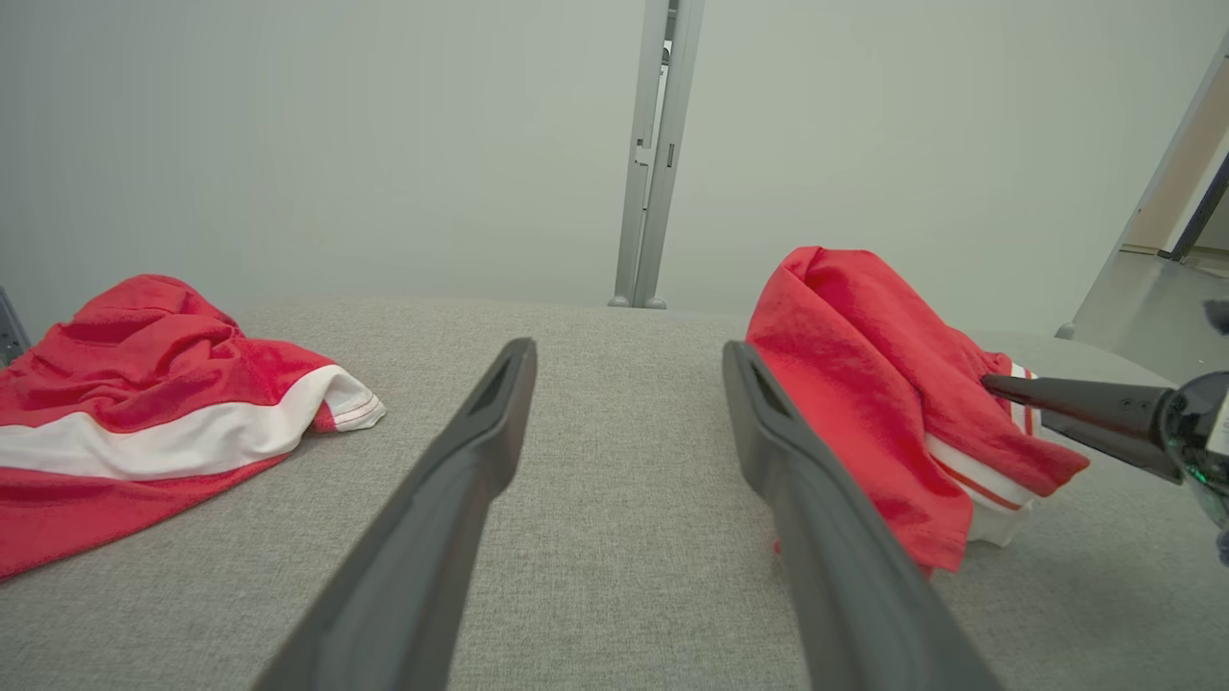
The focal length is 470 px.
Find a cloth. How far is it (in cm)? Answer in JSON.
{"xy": [877, 368], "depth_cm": 24.6}
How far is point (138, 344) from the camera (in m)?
0.27
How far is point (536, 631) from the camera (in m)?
0.19
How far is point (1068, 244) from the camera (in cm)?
89.9
